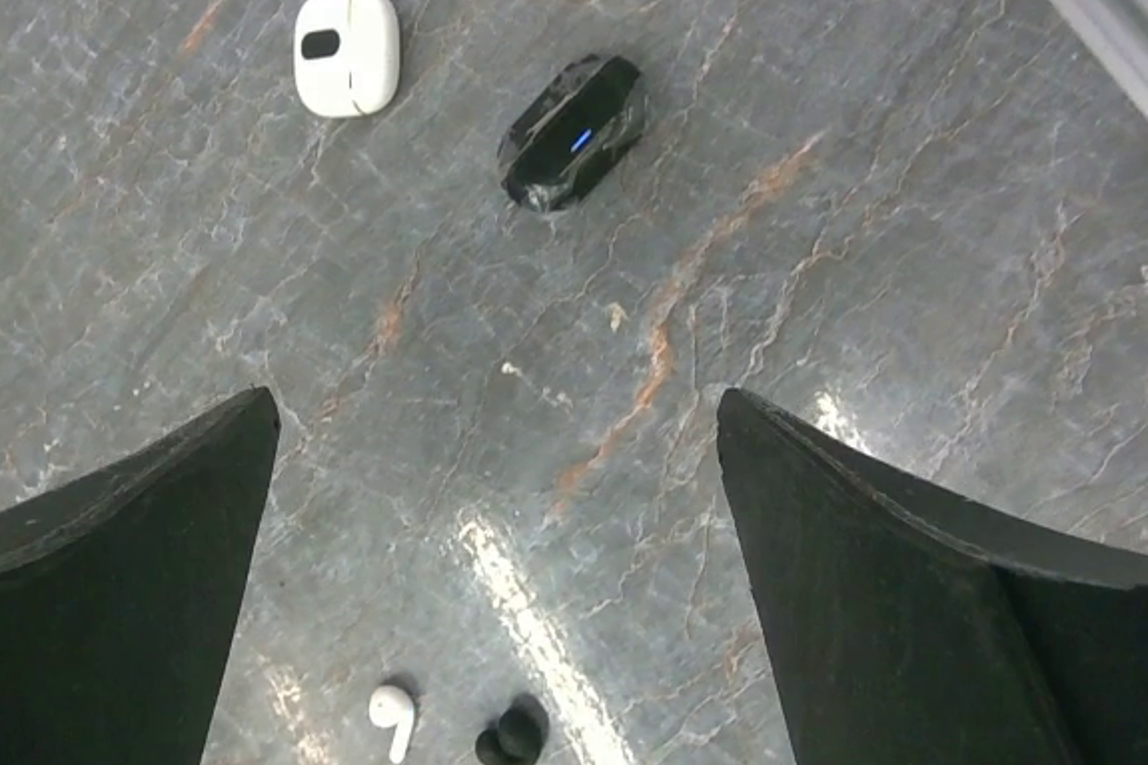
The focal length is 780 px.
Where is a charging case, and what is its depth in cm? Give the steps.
Position in the image: (346, 26)
Endpoints: (294, 50), (398, 50)
Apparent size = 398 − 294 = 104 px
Physical size ≈ 4.4 cm
Distance from the camera = focal length × physical size ÷ apparent size = 780 × 4.4 ÷ 104 = 33.0 cm
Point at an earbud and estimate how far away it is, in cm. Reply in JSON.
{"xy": [392, 710], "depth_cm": 31.4}
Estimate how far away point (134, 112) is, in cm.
37.4
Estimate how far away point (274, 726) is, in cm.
33.9
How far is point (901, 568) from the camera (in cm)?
8.1
